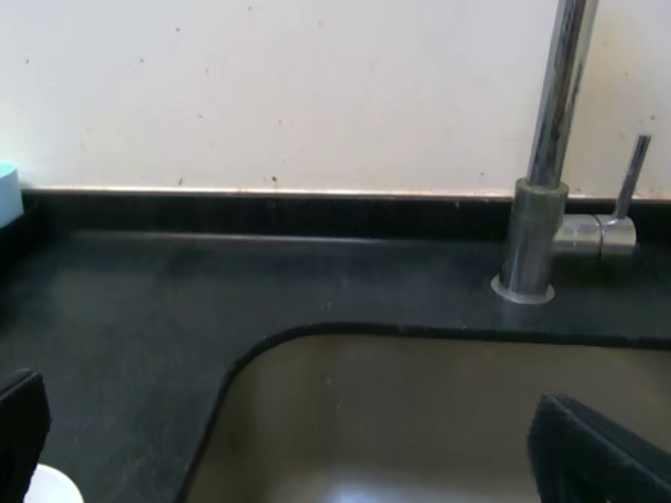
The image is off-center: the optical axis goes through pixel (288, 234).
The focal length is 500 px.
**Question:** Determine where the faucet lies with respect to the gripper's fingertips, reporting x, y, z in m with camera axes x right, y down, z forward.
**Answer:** [0.199, -0.037, 0.281]

